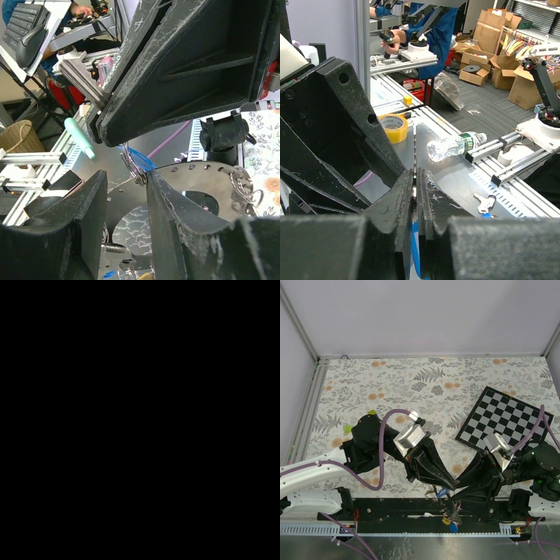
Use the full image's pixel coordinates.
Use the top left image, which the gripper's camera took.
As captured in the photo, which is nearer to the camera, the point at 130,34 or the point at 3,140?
the point at 130,34

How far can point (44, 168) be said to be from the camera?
77.2 cm

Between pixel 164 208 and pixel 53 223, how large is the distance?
0.122ft

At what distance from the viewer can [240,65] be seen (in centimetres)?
12.6

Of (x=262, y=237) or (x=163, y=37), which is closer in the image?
(x=262, y=237)

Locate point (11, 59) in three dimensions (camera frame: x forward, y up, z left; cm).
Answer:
(65.1, 21.4, 34.1)

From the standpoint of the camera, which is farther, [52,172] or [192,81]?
[52,172]

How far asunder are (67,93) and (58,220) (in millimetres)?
2394

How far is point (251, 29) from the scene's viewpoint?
0.114 meters

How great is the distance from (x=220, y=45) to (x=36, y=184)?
68.6cm

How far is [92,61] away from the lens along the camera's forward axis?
132.3 centimetres

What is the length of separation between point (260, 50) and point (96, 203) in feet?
0.328

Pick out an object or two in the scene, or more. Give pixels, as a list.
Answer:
- keyring [196,178]
- blue key [141,159]

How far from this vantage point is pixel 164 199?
9.4cm

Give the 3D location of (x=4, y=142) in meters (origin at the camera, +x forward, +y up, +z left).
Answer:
(2.051, -0.022, 1.132)

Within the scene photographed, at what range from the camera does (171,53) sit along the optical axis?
0.346 ft

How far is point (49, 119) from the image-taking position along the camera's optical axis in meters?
2.780

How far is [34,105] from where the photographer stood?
103.73 inches
